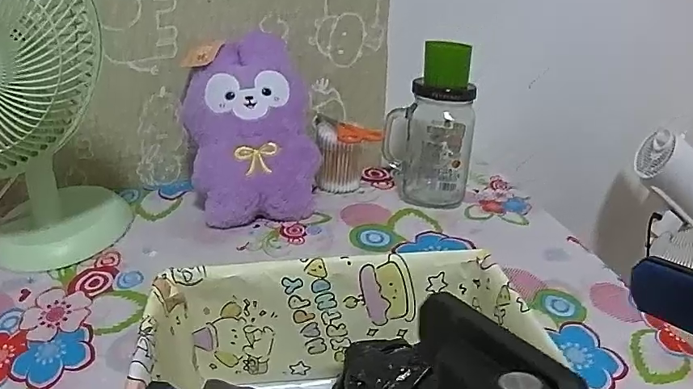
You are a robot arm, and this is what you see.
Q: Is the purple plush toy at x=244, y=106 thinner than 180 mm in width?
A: Yes
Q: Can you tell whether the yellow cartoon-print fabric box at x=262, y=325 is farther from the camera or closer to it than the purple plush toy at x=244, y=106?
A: closer
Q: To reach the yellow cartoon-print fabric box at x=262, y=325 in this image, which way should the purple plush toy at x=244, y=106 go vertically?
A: down
